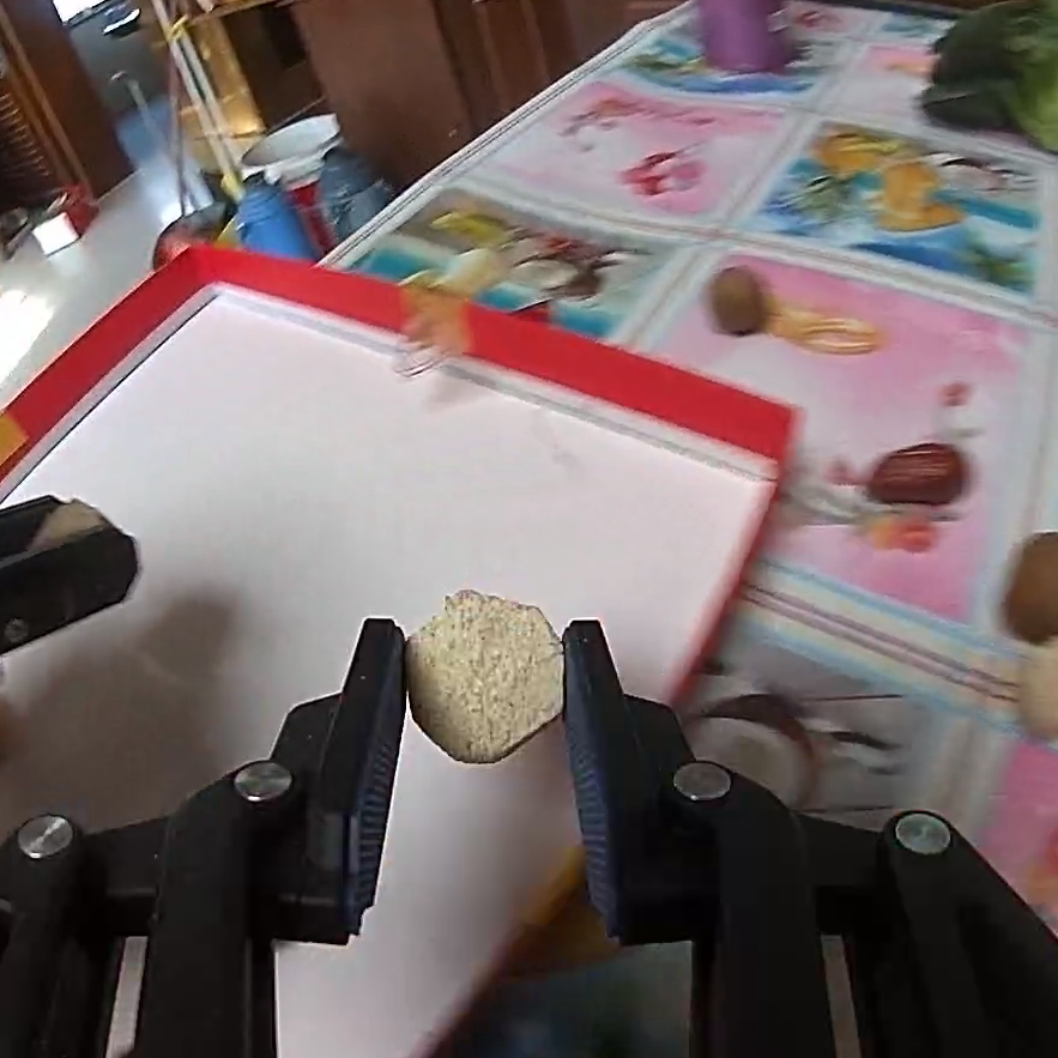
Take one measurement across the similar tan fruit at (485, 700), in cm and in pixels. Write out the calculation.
True span ≈ 2.8 cm
Opposite edges: (485, 594), (485, 766)
Span in the image = 766 - 594 = 172 px
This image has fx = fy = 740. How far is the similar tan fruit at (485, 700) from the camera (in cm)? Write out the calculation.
Depth = focal length × true span / span in the image = 740 × 2.8 / 172 = 12.0 cm
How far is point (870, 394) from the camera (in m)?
0.209
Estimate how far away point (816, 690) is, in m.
0.153
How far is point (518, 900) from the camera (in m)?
0.135
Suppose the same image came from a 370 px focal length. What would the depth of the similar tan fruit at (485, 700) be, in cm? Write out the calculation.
Depth = focal length × true span / span in the image = 370 × 2.8 / 172 = 6.0 cm
